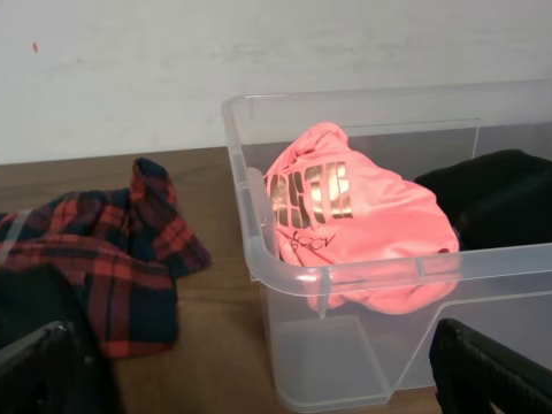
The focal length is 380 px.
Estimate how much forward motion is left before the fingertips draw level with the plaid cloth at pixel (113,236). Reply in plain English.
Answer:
Ignoring sideways offset, the plaid cloth at pixel (113,236) is ahead of the fingertips along the approach axis by 8.6 inches.
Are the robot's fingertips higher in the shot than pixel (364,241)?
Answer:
No.
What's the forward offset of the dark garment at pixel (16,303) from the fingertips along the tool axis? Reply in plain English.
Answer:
Along where the gripper points, the separation between its tips and the dark garment at pixel (16,303) is 4.9 inches.
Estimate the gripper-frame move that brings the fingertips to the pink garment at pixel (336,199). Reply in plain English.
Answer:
The TCP reaches the pink garment at pixel (336,199) after a tool-frame translation of 3.3 inches to the right, 2.9 inches down and 9.6 inches forward.
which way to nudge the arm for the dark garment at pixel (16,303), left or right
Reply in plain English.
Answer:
From the hand's current position, the dark garment at pixel (16,303) is to the left.
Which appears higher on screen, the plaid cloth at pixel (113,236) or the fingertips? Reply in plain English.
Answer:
The plaid cloth at pixel (113,236) is higher in the photo.
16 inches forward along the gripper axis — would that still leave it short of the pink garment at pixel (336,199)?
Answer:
no
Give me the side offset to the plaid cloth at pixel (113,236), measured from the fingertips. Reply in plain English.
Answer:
Centering the tool tip on the plaid cloth at pixel (113,236) calls for a sideways translation of 4.7 inches to the left.
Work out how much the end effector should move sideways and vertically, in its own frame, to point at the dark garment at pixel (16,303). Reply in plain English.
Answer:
The in-plane displacement from the gripper axis to the dark garment at pixel (16,303) amounts to 6.1 inches to the left and 3.8 inches down.
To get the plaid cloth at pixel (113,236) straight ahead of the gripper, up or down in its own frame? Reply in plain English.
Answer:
For pointing at the plaid cloth at pixel (113,236), the required vertical shift in gripper coordinates is down.
